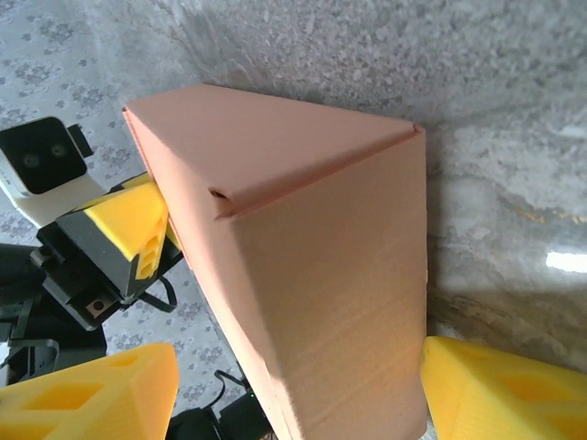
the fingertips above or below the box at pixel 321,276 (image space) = below
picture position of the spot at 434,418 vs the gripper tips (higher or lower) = lower
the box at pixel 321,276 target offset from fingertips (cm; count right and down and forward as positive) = [0.4, -3.2, -1.1]
